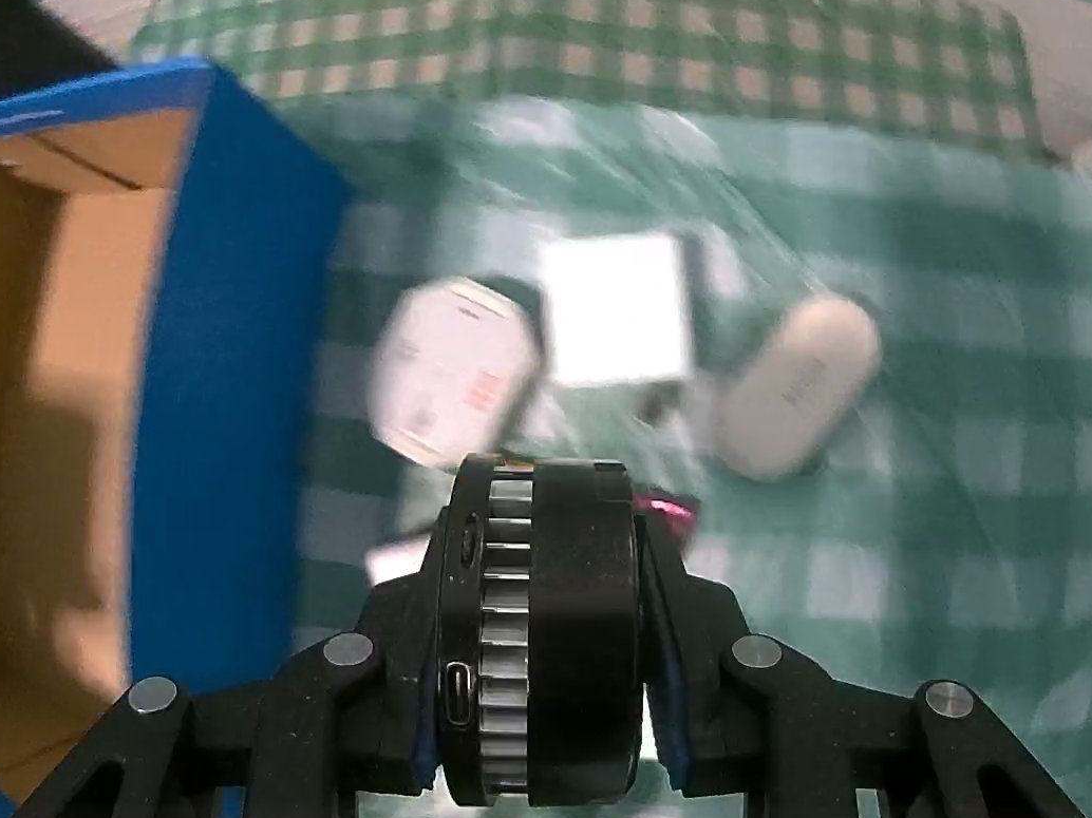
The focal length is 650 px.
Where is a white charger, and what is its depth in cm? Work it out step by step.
Location: (615, 311)
Edge pixels: (610, 234), (622, 385)
Span in the image = √((622 - 610)² + (385 - 234)²) = 151 px
Actual span ≈ 5.3 cm
Depth = focal length · actual span / span in the image = 650 · 5.3 / 151 = 22.8 cm
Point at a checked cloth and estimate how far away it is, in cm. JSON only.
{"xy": [1053, 528], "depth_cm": 21.5}
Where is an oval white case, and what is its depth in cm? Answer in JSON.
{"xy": [794, 385], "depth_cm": 21.4}
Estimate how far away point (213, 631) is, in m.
0.19
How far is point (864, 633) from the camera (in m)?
0.22
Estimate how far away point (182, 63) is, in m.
0.16
